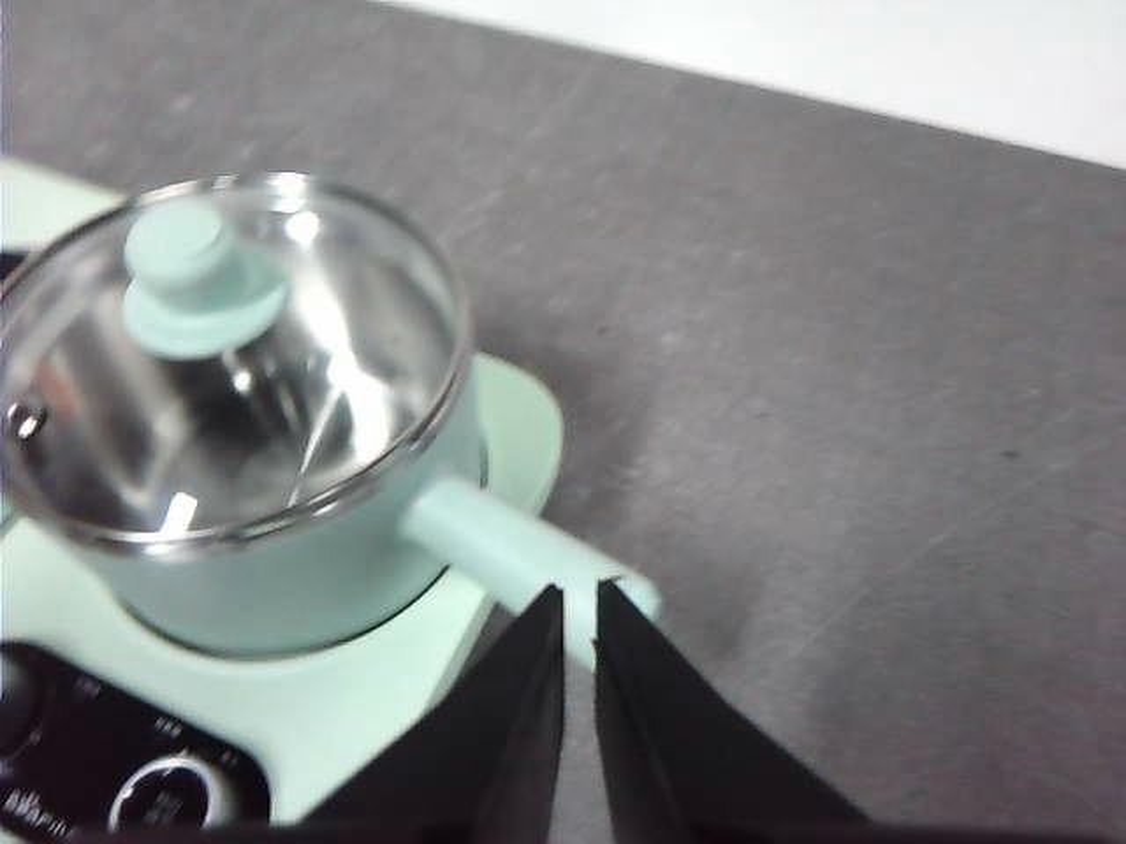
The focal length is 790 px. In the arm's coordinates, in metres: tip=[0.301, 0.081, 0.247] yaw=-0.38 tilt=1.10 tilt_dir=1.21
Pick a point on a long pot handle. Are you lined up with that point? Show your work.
Long pot handle: pixel (502, 545)
Spot straight below the gripper: below the picture
Offset right in the picture: about -0.027 m
Offset up in the picture: about 0.073 m
Picture right, in the arm's axes = (cos(yaw), sin(yaw)) = (cos(-0.38), sin(-0.38)) = (0.929, -0.371)
Picture up, in the arm's axes = (-sin(yaw), cos(yaw)) = (0.371, 0.929)
Move = offset right * picture right + offset up * picture up = -0.027 * (0.929, -0.371) + 0.073 * (0.371, 0.929) = (0.002, 0.078) m
New position = tip + move = (0.301, 0.081) + (0.002, 0.078) = (0.303, 0.159) m
Distance to move = sqrt(0.002^2 + 0.078^2) = 0.078 m
Lined up (within 0.02 m)? 0.078 >= 0.02, so no
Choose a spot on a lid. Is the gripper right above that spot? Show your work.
Lid: pixel (259, 403)
Spot straight below the gripper: below the picture
Offset right in the picture: about -0.129 m
Offset up in the picture: about 0.151 m
Picture right, in the arm's axes = (cos(yaw), sin(yaw)) = (cos(-0.38), sin(-0.38)) = (0.929, -0.371)
Picture up, in the arm's axes = (-sin(yaw), cos(yaw)) = (0.371, 0.929)
Move = offset right * picture right + offset up * picture up = -0.129 * (0.929, -0.371) + 0.151 * (0.371, 0.929) = (-0.064, 0.188) m
New position = tip + move = (0.301, 0.081) + (-0.064, 0.188) = (0.237, 0.269) m
Distance to move = sqrt((-0.064)^2 + 0.188^2) = 0.199 m
Lined up (within 0.02 m)? 0.199 >= 0.02, so no
